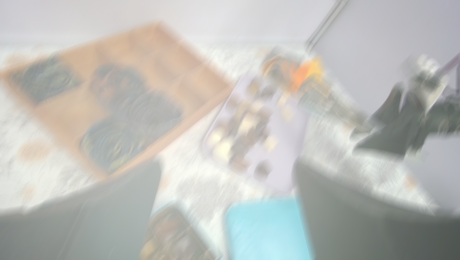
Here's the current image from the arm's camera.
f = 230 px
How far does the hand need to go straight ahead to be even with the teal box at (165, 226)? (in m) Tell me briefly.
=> 0.036 m forward.
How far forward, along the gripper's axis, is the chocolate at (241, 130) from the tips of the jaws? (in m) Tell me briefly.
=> Approx. 0.262 m.
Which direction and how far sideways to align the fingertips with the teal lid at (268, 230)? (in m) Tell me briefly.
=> Roughly 0.073 m right for the teal lid at (268, 230).
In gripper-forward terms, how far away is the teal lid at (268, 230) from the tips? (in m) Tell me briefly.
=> Close to 0.057 m.
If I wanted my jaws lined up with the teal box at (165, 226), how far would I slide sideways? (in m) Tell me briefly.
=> Around 0.098 m left.
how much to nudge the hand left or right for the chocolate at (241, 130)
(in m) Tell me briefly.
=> 0.026 m right.
